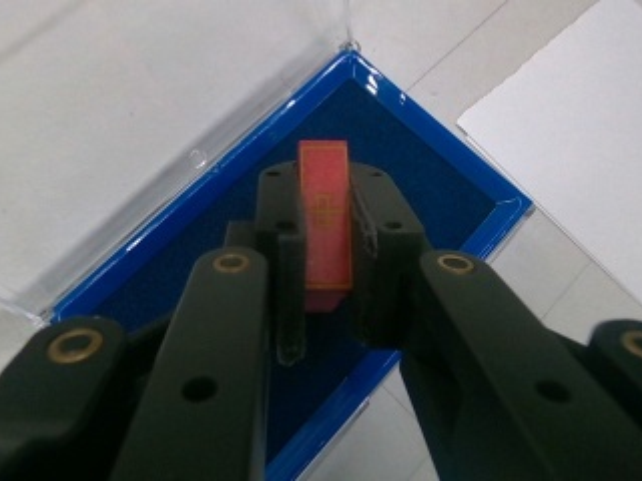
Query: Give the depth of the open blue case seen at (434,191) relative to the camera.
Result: 14.6 centimetres.
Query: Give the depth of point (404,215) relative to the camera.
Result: 9.1 centimetres.
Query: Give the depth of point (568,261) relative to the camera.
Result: 16.1 centimetres.
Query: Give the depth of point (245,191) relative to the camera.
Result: 13.8 centimetres.
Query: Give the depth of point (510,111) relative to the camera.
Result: 17.3 centimetres.
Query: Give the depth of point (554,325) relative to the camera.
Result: 15.4 centimetres.
